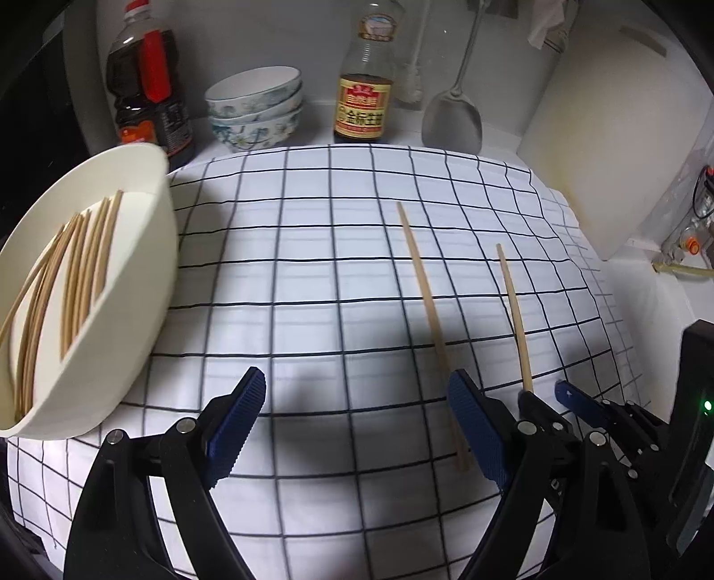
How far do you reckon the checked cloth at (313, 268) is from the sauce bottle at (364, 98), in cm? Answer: About 21.1 cm.
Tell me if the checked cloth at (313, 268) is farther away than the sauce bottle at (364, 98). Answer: No.
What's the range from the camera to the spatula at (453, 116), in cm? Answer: About 28.1 cm.
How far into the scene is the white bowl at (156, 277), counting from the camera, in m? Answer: About 0.138 m.
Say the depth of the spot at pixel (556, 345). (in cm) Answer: About 19.8 cm.
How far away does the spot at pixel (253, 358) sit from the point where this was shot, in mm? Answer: About 167 mm.
